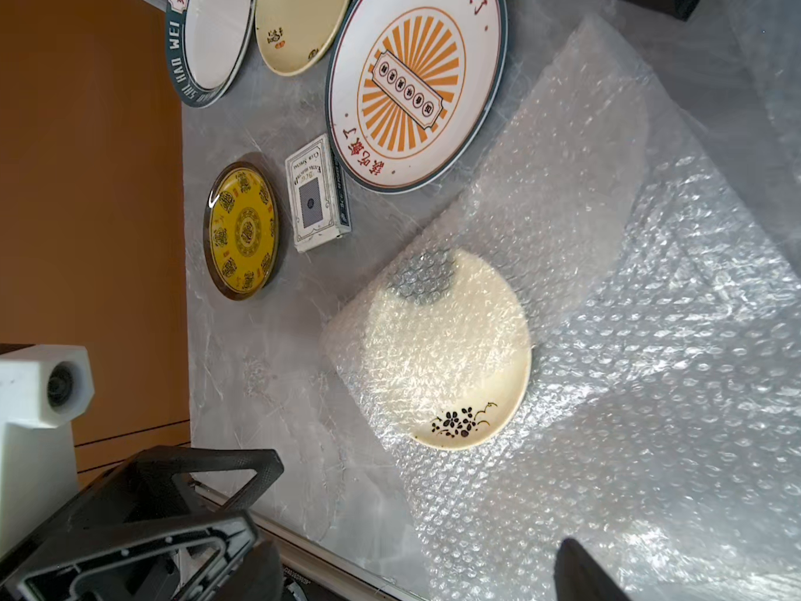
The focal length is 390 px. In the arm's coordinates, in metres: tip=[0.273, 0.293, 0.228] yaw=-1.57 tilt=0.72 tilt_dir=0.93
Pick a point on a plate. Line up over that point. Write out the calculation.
Plate: pixel (415, 67)
Spot straight below the gripper: (601, 405)
Error right in the image ~ -0.152 m
Error up in the image ~ 0.254 m
Image right, in the arm's axes = (cos(yaw), sin(yaw)) = (cos(-1.57), sin(-1.57)) = (0.001, -1.000)
Image up, in the arm's axes = (-sin(yaw), cos(yaw)) = (1.000, 0.001)
Move = error right * image right + error up * image up = -0.152 * (0.001, -1.000) + 0.254 * (1.000, 0.001) = (0.254, 0.152) m
Goal = tip + move = (0.273, 0.293) + (0.254, 0.152) = (0.527, 0.445) m
Length of the move = sqrt(0.254**2 + 0.152**2) = 0.296 m
Lined up already (within 0.02 m)? 0.296 >= 0.02, so no
